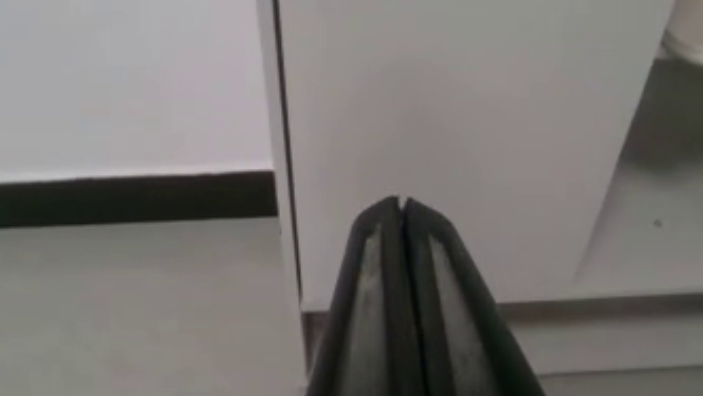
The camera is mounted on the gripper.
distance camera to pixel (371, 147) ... 44.1 centimetres
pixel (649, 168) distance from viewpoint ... 65.7 centimetres
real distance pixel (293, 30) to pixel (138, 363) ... 40.2 centimetres
